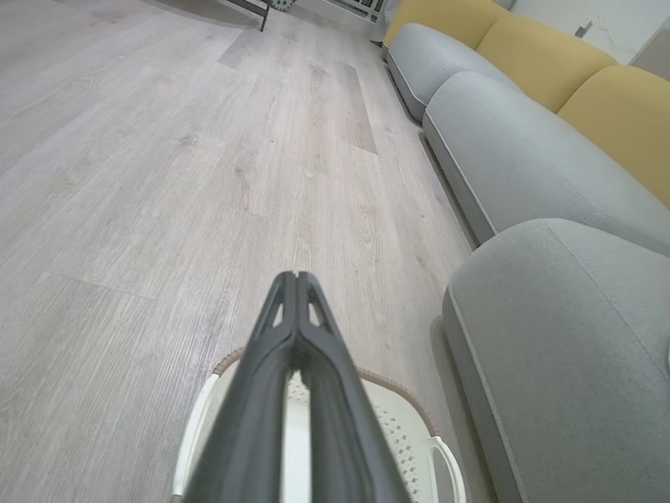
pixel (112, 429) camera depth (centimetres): 42.0
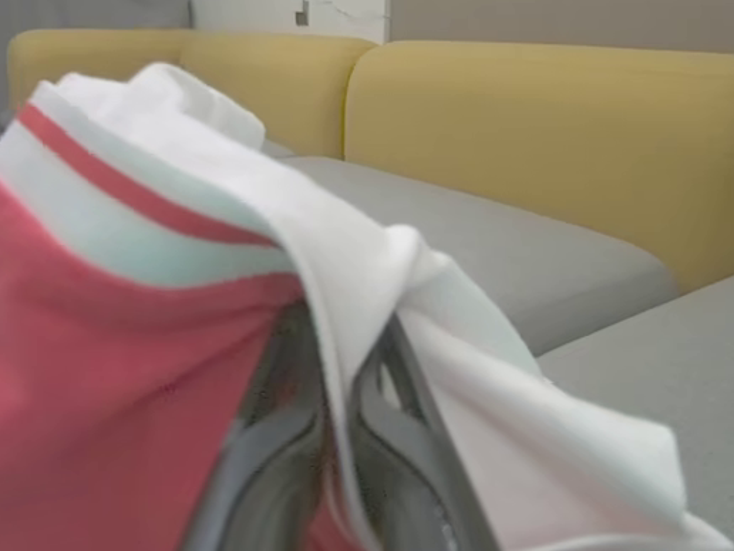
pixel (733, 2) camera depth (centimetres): 135.5
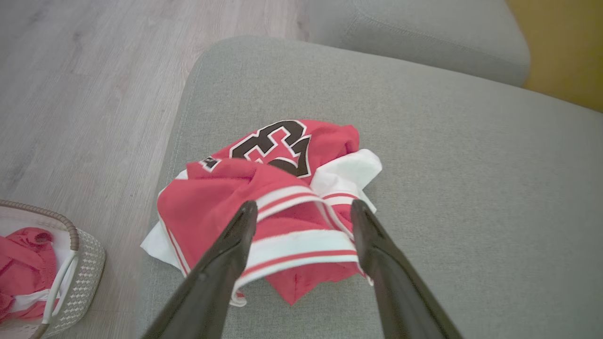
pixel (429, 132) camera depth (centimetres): 40.0
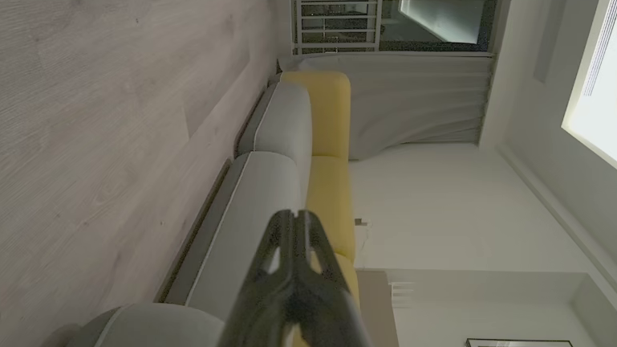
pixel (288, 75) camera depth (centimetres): 303.3
